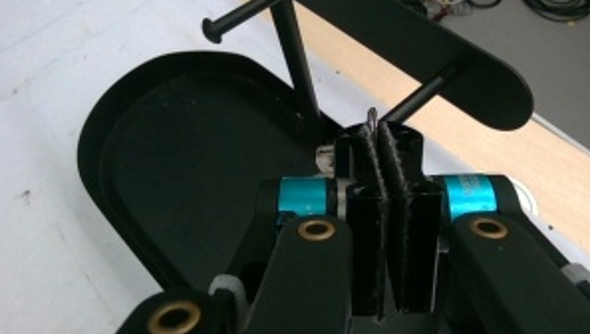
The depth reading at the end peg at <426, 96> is 0.120 m.
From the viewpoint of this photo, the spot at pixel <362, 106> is 0.345 m away.
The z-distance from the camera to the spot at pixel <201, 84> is 0.370 m.
